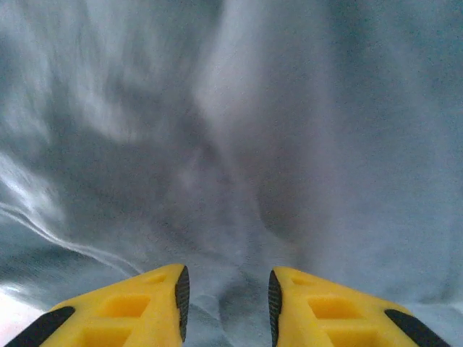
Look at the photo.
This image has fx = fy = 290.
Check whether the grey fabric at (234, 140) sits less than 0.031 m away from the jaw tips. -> No
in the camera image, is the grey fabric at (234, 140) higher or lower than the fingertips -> Higher
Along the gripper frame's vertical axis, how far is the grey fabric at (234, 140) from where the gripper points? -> 0.033 m up
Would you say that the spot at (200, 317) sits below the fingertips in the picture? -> Yes
